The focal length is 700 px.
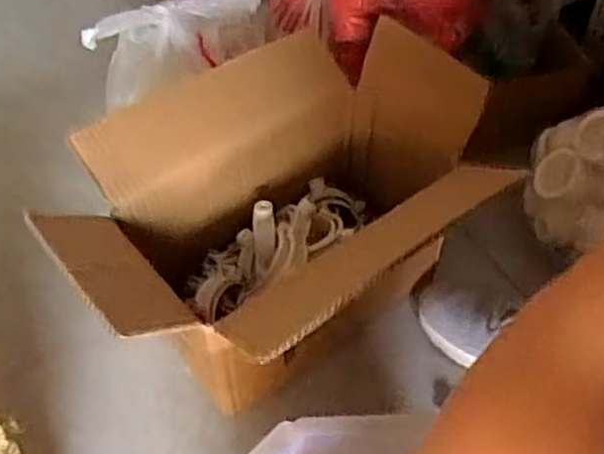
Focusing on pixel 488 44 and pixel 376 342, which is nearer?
pixel 376 342

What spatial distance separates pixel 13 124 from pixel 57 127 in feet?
0.248

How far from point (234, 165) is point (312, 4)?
28.2 cm

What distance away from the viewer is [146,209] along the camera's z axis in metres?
0.747

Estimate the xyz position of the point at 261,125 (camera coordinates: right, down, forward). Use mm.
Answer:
(-45, -113, 781)

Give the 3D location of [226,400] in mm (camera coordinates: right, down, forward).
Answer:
(-78, 179, 722)

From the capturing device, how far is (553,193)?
0.819 metres

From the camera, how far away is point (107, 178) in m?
0.720

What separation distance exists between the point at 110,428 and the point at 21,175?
45.2cm

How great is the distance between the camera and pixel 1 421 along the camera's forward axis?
1.764 ft

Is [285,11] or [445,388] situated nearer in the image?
[445,388]

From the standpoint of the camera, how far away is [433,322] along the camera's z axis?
0.792 m

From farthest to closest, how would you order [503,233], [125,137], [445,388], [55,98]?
1. [55,98]
2. [503,233]
3. [445,388]
4. [125,137]

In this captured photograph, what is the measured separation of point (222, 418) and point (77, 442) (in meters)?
0.148

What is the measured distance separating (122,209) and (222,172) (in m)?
0.116

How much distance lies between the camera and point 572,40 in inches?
41.50

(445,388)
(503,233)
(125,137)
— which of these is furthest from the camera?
(503,233)

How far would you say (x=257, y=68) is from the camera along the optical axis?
0.763 metres

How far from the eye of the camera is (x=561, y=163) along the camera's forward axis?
2.646ft

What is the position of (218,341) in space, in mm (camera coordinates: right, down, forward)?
(-72, 98, 601)

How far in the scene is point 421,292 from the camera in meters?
0.817

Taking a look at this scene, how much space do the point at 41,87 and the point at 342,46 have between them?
0.487 meters
